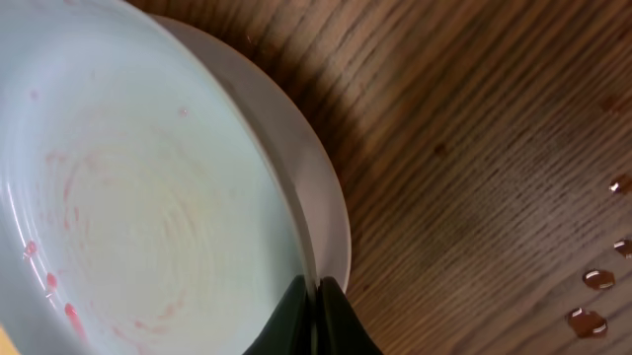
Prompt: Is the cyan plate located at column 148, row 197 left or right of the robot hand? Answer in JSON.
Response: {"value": "left"}

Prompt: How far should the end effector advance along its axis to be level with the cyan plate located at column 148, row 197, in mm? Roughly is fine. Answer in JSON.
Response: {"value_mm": 49}

